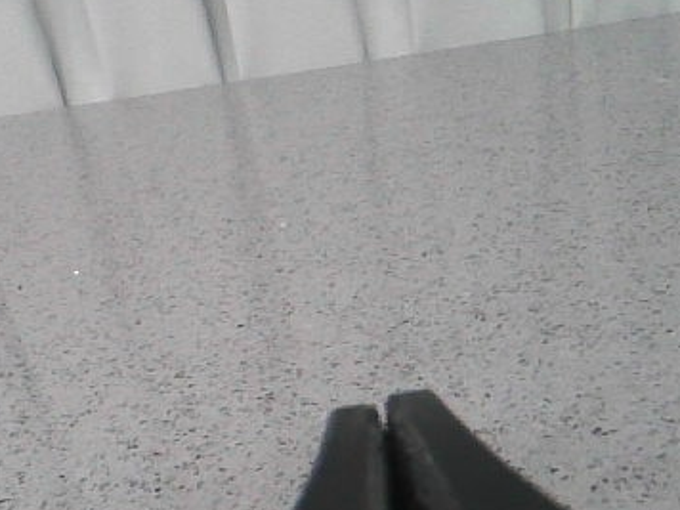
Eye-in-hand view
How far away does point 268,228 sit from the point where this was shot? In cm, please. 46.7
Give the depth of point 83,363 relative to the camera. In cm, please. 36.6
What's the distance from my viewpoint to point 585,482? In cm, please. 26.6
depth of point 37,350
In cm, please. 38.2
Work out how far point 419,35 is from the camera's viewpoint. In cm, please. 71.0
